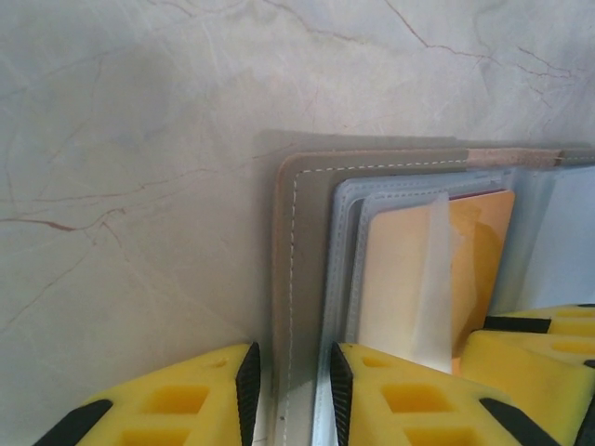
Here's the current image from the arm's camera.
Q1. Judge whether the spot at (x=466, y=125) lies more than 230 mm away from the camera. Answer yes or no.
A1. No

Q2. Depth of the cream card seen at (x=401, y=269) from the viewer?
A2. Approximately 96 mm

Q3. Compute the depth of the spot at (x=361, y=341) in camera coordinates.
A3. Approximately 98 mm

